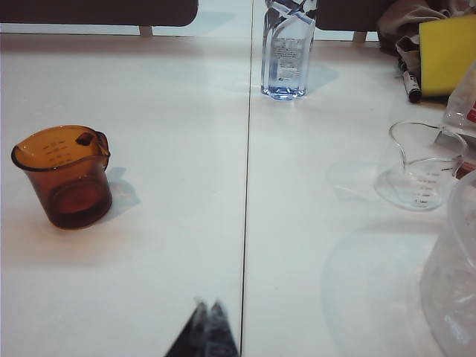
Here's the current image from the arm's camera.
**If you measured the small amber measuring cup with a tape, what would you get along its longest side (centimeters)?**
8

